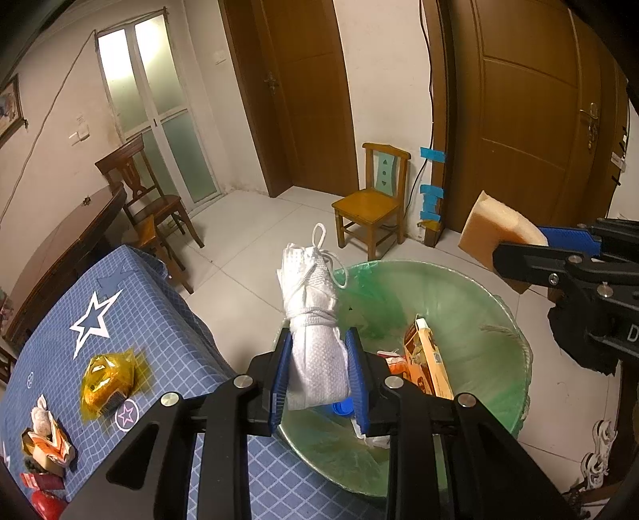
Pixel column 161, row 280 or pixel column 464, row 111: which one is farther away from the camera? pixel column 464, row 111
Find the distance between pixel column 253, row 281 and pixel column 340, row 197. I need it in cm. 88
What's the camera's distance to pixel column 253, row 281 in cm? 126
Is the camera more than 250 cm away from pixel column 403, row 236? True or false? false
